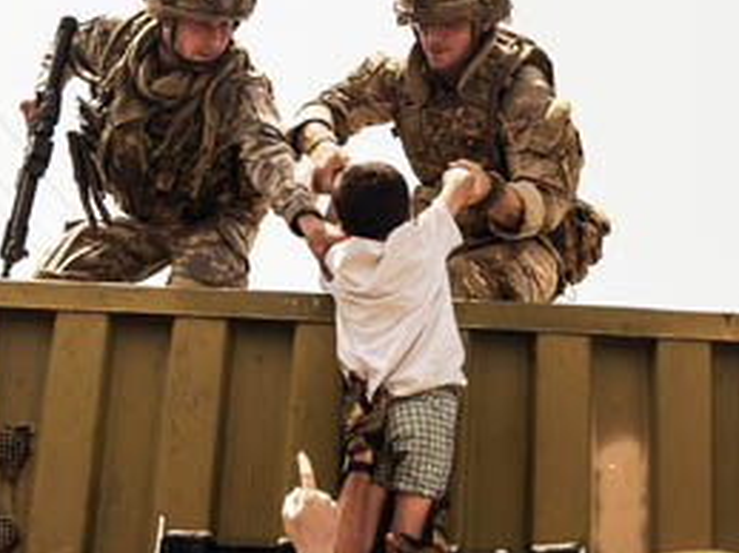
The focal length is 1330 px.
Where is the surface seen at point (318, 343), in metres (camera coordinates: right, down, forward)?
(-0.12, 0.17, 3.29)

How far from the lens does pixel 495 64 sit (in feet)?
14.5

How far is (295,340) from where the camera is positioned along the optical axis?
3311 mm

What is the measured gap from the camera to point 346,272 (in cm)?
316

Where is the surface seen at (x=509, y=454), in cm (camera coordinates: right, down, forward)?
(34, 43, 321)

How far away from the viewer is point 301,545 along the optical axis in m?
2.51

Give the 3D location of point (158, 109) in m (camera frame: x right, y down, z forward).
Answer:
(-0.69, -0.55, 4.56)

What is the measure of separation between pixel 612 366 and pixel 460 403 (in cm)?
39

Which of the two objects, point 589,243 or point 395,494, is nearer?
point 395,494

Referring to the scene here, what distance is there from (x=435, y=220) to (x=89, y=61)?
85.0 inches

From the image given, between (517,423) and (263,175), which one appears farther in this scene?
(263,175)

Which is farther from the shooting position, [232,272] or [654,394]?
[232,272]

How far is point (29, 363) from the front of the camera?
3372 millimetres

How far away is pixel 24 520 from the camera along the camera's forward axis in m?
3.22

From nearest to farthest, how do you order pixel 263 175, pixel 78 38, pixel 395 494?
pixel 395 494 < pixel 263 175 < pixel 78 38

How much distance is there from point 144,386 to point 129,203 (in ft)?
4.99

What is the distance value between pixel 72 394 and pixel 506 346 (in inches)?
41.7

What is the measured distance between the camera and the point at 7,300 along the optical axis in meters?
3.40

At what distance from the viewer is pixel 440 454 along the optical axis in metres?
3.03

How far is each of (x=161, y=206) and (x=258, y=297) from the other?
4.78 feet

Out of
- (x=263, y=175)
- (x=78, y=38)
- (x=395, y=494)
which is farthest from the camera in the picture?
(x=78, y=38)

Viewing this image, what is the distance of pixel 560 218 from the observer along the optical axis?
14.1 ft

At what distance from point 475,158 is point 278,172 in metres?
0.78
